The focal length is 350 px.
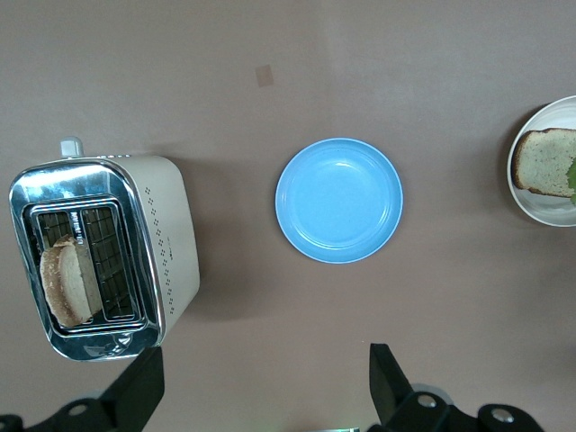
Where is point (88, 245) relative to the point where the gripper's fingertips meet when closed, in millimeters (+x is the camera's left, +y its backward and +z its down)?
(227, -242, -32)

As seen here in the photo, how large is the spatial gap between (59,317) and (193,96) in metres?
0.355

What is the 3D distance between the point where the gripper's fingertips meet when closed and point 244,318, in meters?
0.468

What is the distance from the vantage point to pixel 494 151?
54.7 cm

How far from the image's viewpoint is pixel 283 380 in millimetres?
637

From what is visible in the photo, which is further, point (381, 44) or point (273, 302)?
point (273, 302)

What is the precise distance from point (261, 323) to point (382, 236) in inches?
10.17

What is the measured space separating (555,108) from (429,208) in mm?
232

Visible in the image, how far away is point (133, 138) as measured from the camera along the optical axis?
0.556 metres

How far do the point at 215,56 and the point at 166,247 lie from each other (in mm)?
300

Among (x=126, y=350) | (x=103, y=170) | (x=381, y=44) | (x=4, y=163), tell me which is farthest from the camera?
(x=4, y=163)

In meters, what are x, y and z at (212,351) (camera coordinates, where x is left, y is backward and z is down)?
(0.141, -0.628, 0.238)

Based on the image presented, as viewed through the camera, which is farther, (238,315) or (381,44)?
(238,315)

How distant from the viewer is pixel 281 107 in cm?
54.2

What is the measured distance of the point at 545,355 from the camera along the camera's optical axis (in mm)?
613

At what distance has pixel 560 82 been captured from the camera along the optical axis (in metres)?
0.526

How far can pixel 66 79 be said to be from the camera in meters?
0.540

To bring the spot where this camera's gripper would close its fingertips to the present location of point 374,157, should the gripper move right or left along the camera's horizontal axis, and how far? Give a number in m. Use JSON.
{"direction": "right", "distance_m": 0.139}

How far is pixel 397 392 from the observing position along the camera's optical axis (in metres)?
0.113

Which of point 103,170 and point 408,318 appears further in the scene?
point 408,318

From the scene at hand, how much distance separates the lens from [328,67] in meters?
0.529

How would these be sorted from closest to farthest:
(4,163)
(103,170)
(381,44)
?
(103,170)
(381,44)
(4,163)

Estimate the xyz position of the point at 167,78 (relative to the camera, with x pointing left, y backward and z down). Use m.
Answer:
(0.191, -0.537, -0.218)

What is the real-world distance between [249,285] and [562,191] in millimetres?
520

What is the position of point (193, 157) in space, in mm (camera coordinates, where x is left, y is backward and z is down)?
(157, -560, -99)

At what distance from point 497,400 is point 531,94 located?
21.02 inches

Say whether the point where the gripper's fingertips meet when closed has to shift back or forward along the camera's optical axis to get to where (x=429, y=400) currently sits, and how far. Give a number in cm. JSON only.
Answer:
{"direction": "back", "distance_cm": 6.2}
